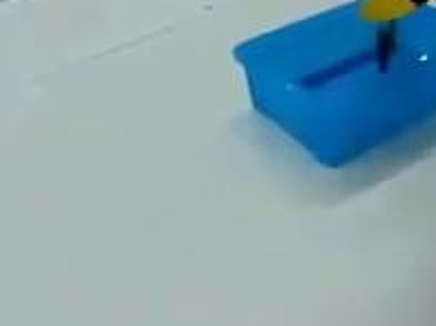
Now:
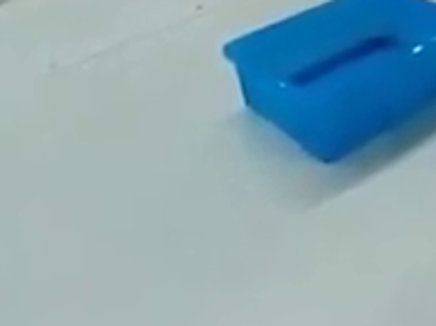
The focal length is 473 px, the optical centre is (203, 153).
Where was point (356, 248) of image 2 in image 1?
[361, 254]
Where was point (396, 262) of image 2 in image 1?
[400, 268]
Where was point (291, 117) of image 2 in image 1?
[299, 120]
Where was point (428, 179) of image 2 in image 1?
[433, 187]
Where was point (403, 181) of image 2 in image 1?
[409, 188]
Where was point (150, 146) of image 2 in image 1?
[156, 145]
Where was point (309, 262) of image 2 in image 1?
[313, 266]
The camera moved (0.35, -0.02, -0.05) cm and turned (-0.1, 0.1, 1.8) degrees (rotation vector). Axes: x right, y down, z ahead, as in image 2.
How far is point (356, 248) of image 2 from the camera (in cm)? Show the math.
In image 1: (361, 254)
Lens distortion: too large to triangulate
Estimated depth ≈ 24.5 cm
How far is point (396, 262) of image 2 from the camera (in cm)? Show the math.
In image 1: (400, 268)
Lens distortion: too large to triangulate
Estimated depth ≈ 23.0 cm
